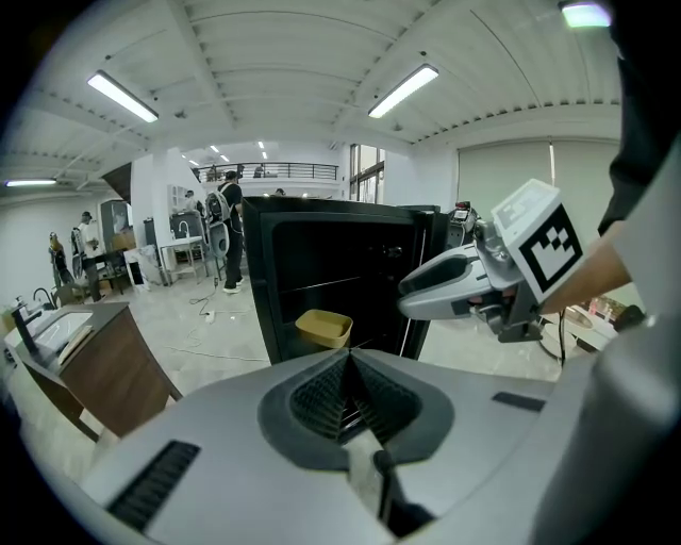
which is deeper the spot at 464,266 or the spot at 434,340
Tell me briefly.
That would be the spot at 434,340.
Give the depth of the spot at 488,263 relative to the camera. Tell me briefly.
About 0.13 m.
What's the camera's distance to the spot at 283,343? Tell me briefly.
Somewhere near 0.25 m.
depth of the spot at 219,324
Tell me briefly.
It's roughly 1.42 m from the lens.
Say the depth of the spot at 444,341. Tell me briefly.
Roughly 1.31 m from the viewpoint.
Estimate the true distance between the spot at 464,266 and the spot at 433,147. Tell me briefly.
Approximately 3.98 m.
Say whether the spot at 433,147 is located less than 5.5 m from the camera that shot this.
Yes
